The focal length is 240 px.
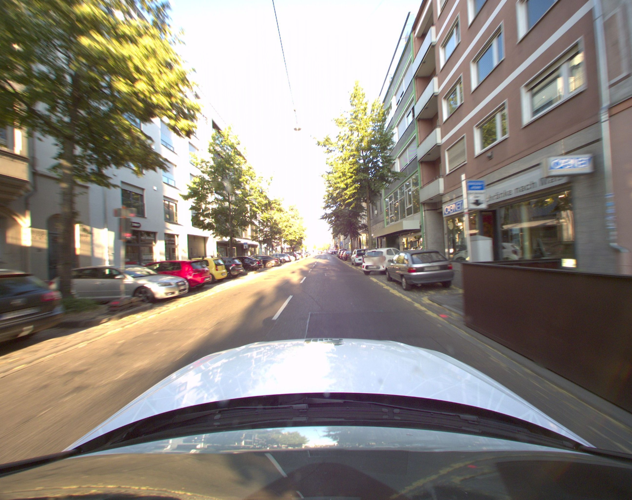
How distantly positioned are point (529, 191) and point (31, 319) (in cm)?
1302

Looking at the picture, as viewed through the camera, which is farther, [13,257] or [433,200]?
[433,200]

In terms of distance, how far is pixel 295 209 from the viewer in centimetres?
5156

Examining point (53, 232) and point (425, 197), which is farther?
point (425, 197)

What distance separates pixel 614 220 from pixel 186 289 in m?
12.9

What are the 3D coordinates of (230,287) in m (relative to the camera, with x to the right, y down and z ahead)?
(-4.57, 1.93, 11.98)

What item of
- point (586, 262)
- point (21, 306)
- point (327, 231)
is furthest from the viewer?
point (327, 231)

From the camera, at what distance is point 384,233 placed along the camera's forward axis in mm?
21225

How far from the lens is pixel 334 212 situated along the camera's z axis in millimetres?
29141

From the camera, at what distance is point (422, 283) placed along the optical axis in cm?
828

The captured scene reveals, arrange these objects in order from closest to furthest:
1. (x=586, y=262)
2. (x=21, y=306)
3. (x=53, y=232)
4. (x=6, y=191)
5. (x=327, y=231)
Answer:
(x=21, y=306) < (x=586, y=262) < (x=6, y=191) < (x=53, y=232) < (x=327, y=231)

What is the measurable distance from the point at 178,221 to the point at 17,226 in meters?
10.6

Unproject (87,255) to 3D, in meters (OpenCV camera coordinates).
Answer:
(-12.05, 0.36, 12.22)

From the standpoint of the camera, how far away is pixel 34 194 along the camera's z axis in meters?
10.1

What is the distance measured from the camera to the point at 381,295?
7.89 m

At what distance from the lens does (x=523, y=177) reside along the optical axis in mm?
7832

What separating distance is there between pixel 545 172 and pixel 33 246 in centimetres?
1842

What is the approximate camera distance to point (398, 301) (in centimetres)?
685

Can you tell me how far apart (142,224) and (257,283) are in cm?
1015

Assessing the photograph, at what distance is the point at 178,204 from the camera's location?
66.3 ft

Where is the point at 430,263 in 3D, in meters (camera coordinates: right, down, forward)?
(3.70, 0.48, 7.94)

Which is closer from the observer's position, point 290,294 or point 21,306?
point 21,306

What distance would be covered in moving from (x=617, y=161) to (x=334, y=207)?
2836 cm
